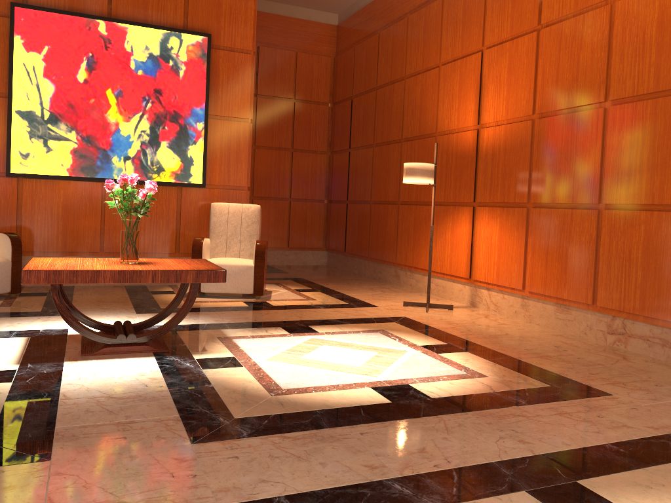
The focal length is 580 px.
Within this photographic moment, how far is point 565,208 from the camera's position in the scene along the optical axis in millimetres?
4901

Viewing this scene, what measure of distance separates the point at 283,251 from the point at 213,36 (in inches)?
151

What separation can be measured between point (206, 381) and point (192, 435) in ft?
2.43

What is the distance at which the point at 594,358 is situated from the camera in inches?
159

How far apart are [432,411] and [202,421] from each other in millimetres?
1082

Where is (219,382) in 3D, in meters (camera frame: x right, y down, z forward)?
(-0.62, 0.83, 3.11)

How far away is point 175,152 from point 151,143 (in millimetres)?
274

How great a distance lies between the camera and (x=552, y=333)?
191 inches

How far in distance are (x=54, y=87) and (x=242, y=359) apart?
4013 mm

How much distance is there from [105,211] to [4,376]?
3.46 metres

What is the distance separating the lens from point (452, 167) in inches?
252

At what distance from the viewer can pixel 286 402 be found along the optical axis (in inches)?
112

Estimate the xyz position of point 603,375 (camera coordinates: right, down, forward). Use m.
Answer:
(1.67, 0.91, 3.60)

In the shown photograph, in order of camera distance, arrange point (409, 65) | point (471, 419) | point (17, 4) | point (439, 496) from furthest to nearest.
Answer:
point (409, 65) → point (17, 4) → point (471, 419) → point (439, 496)

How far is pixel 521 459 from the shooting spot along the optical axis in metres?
2.30

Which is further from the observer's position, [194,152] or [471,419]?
[194,152]

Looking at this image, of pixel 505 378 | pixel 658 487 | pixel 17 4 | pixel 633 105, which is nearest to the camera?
pixel 658 487

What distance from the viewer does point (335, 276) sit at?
325 inches

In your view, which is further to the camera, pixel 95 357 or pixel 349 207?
pixel 349 207

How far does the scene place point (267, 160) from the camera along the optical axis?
922cm

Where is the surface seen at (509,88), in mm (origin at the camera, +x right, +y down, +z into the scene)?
(1668, -1339, 5568)

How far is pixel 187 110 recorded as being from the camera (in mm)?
6506

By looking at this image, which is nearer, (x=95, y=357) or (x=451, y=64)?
(x=95, y=357)
